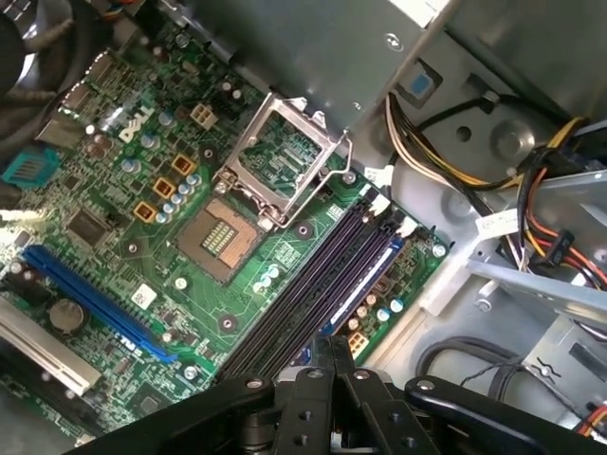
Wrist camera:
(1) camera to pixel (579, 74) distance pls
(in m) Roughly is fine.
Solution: approx. 0.19 metres
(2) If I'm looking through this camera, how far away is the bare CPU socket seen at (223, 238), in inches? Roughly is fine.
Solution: approx. 9 inches
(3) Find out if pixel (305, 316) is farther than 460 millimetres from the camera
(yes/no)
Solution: no
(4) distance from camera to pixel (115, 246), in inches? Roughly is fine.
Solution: approx. 9 inches
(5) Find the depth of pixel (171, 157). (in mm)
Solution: approx. 231 millimetres
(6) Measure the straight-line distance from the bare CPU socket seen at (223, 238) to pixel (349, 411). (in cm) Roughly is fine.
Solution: approx. 15 centimetres
